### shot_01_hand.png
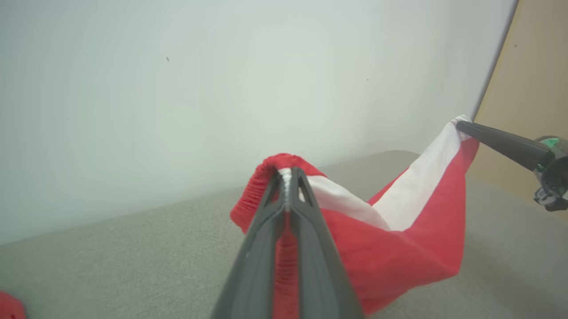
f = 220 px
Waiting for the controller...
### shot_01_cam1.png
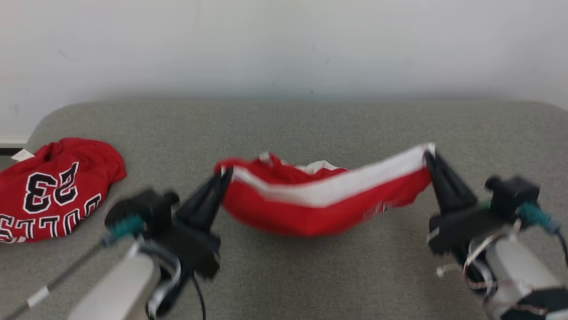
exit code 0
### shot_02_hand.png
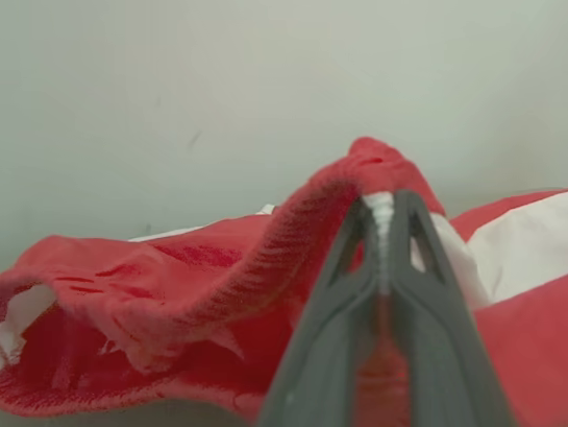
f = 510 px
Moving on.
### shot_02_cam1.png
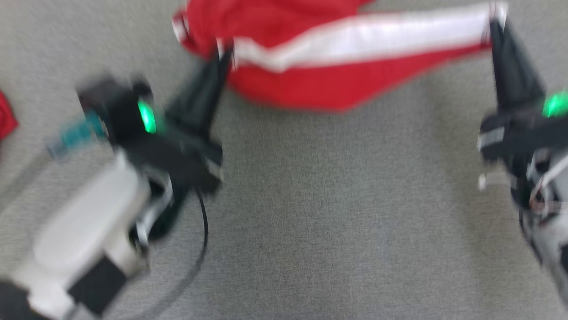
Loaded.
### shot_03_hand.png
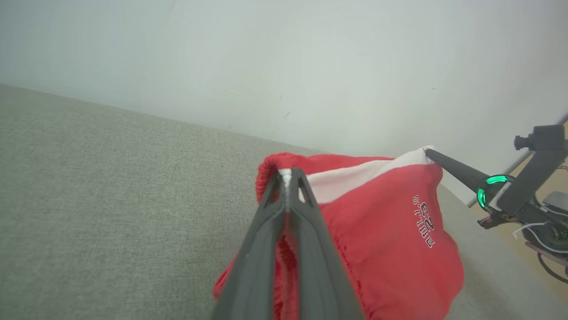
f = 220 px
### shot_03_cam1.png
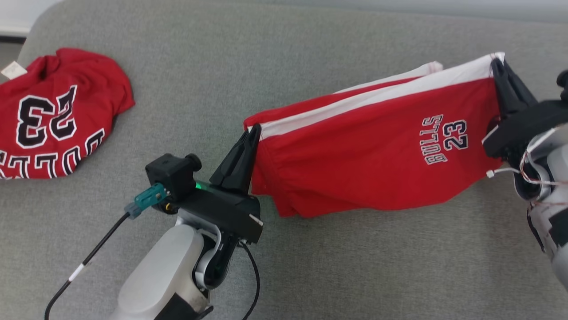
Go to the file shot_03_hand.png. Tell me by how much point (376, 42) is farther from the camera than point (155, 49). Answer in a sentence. That's about 102 millimetres.
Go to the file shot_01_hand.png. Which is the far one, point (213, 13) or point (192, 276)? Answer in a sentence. The farther one is point (213, 13).
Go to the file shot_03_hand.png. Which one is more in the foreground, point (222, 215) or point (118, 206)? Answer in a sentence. Point (118, 206) is nearer the lens.
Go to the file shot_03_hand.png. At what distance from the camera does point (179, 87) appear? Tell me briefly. Maybe 411 millimetres.
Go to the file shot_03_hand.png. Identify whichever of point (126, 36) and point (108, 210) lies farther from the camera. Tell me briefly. Point (126, 36), I'd say.
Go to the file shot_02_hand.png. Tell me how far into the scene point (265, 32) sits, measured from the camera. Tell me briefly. About 419 millimetres.
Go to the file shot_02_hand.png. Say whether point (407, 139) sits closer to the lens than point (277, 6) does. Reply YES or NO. NO
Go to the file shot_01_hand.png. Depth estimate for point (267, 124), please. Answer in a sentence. That's 583 millimetres.
